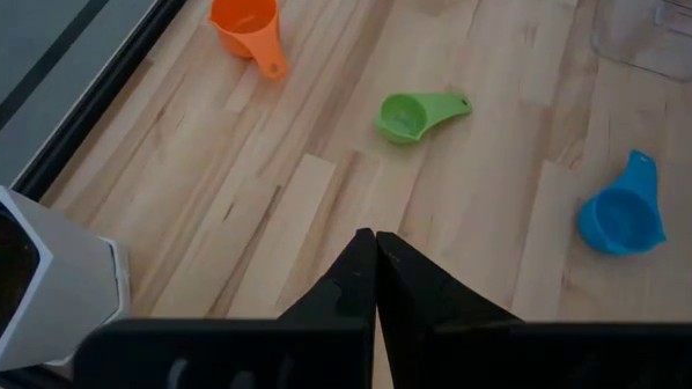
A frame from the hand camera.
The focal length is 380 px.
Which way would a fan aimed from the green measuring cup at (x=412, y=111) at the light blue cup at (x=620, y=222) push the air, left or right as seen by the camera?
right
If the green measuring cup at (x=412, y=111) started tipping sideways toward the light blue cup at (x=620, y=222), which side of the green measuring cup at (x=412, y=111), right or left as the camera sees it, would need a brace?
right
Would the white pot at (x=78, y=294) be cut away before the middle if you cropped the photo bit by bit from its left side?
yes
